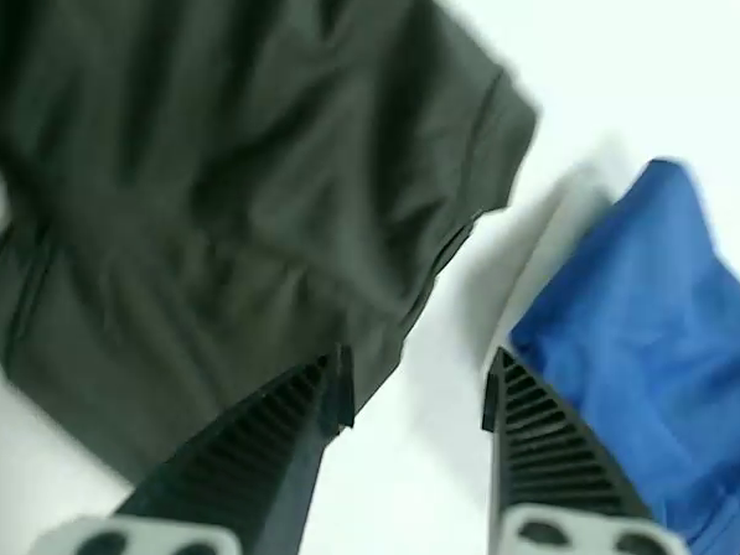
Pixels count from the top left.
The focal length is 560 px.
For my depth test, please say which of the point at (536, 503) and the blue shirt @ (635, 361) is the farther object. blue shirt @ (635, 361)
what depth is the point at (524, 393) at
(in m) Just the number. 0.110
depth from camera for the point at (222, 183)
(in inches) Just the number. 8.0
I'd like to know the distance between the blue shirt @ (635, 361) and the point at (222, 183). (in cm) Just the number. 17.6
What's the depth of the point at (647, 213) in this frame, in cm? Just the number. 24.1
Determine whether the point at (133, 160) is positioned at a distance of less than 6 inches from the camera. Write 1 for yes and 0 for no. 0
